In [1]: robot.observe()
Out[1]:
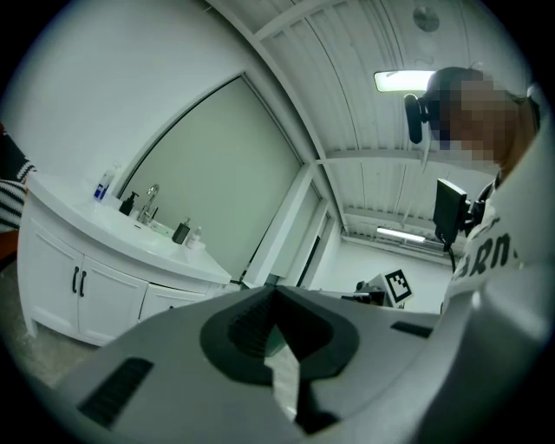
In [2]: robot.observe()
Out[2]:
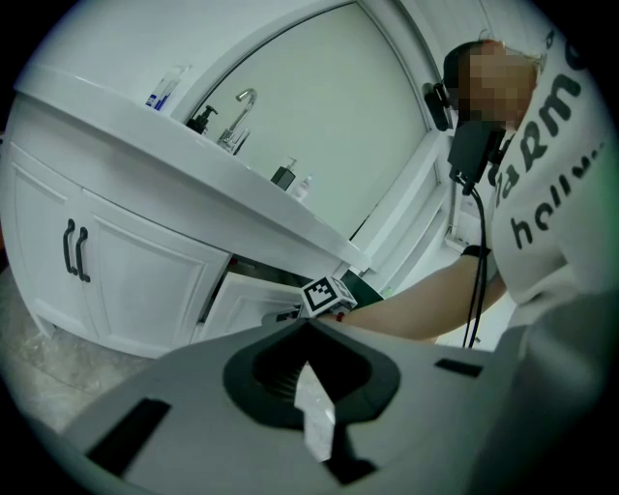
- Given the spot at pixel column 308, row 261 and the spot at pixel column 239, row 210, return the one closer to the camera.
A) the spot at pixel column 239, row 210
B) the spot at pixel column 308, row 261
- A
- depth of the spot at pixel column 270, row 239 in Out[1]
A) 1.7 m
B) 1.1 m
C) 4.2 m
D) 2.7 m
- A
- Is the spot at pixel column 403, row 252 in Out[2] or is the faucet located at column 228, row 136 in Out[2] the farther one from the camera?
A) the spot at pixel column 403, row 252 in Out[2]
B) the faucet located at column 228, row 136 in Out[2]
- A
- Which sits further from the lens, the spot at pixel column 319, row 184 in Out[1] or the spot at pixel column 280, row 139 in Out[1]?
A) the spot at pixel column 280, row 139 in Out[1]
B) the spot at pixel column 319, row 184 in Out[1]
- B
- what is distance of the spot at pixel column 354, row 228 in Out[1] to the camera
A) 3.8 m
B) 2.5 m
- A
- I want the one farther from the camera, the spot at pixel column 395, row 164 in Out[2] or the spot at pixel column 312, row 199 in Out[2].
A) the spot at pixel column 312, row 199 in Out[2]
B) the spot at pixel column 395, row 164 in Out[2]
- B
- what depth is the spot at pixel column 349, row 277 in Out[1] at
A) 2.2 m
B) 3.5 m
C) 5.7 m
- B
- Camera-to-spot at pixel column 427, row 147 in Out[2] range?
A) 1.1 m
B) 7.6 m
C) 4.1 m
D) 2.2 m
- A
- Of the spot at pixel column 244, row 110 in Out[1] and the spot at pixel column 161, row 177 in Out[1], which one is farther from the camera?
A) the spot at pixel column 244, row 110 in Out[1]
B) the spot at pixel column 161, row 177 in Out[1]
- A
